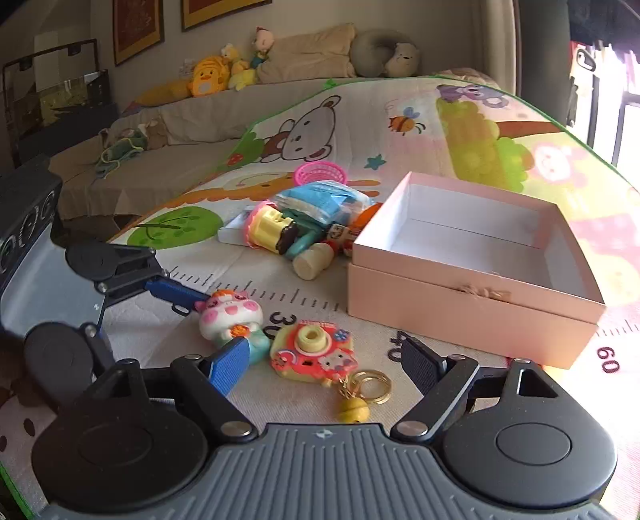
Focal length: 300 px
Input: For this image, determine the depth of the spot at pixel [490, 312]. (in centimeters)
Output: About 18.1 centimeters.
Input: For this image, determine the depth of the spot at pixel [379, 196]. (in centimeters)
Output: About 45.7 centimeters.
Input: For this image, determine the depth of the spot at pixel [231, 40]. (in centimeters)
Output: About 127.4 centimeters.
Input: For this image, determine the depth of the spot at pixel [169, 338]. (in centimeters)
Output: About 22.9 centimeters.
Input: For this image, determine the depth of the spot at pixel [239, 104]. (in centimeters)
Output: About 128.5 centimeters.
